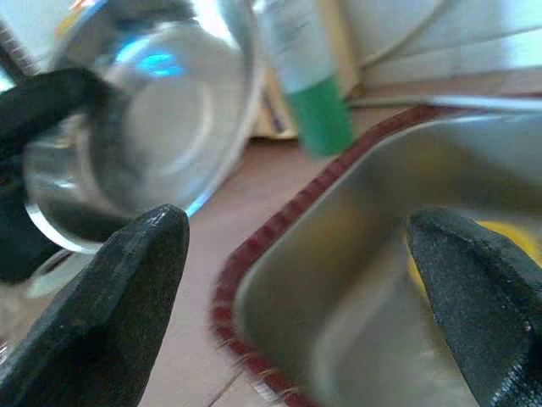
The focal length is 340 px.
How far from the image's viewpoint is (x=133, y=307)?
6.5 cm

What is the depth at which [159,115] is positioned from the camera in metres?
0.207

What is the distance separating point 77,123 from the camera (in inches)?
7.87

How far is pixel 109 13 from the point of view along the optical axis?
195 mm

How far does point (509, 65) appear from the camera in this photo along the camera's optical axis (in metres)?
0.367

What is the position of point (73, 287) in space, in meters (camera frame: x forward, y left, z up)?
(0.062, 0.036, -0.016)

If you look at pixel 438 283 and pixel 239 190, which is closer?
pixel 438 283

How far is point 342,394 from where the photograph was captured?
1.054ft

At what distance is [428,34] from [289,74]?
0.195 metres

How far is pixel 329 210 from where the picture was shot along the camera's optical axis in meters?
0.354

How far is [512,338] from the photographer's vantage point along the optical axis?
0.061m

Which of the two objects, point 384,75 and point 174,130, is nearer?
point 174,130

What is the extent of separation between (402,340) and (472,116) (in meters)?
0.235

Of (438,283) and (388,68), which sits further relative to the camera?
(388,68)

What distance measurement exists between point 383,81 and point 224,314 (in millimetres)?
395

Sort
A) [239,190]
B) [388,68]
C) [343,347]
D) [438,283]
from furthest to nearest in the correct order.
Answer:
[388,68] → [239,190] → [343,347] → [438,283]

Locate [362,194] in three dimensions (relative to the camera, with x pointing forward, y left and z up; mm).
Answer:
(380, -102, 7)

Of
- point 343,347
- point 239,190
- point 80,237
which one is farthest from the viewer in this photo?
point 239,190

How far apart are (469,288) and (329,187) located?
283 millimetres

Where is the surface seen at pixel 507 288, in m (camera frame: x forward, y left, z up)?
(0.062, -0.044, -0.016)

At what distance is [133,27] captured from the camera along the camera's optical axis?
0.659 ft

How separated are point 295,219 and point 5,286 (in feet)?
1.391

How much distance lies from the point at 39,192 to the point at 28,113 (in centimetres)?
4.7
